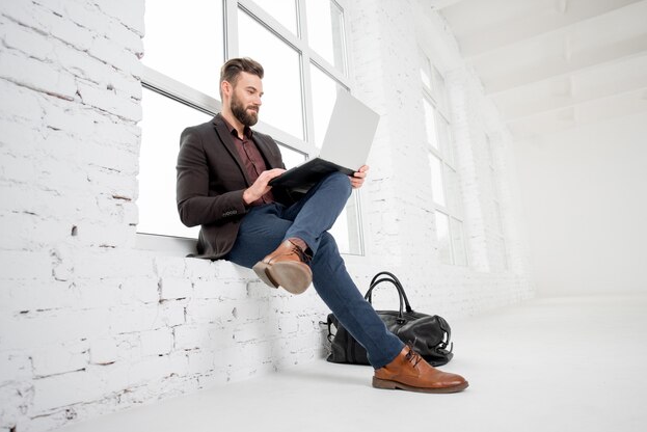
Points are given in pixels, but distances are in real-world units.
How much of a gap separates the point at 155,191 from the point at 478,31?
5115 millimetres

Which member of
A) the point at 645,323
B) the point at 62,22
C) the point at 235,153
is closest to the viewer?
the point at 62,22

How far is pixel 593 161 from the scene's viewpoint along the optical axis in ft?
27.8

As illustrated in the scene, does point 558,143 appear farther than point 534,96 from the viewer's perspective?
Yes

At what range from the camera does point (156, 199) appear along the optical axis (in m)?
1.65

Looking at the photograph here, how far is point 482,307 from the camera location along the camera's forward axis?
4.81 metres

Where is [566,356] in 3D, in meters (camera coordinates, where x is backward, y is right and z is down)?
(-1.70, 0.97, 0.56)

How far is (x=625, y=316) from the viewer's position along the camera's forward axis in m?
3.15

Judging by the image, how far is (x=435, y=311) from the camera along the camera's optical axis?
347 centimetres

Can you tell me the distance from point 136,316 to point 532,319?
10.4 ft

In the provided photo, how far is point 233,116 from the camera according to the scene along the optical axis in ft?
5.89

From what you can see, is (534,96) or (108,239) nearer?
(108,239)

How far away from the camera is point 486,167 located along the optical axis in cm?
651

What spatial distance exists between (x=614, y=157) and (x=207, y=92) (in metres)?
8.89

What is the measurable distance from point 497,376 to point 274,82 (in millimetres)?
1891

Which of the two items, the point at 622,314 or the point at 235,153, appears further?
the point at 622,314

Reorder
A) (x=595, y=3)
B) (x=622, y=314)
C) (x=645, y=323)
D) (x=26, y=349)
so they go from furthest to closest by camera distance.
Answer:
1. (x=595, y=3)
2. (x=622, y=314)
3. (x=645, y=323)
4. (x=26, y=349)

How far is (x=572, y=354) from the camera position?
5.69 feet

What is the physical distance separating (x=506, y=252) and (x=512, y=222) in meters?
0.72

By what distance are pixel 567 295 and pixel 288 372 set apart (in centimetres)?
789

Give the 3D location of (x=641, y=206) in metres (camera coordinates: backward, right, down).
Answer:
(-7.97, 5.92, -0.18)

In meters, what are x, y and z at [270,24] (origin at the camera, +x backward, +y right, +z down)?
(-2.42, -0.30, -1.08)

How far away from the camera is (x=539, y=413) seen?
3.27ft
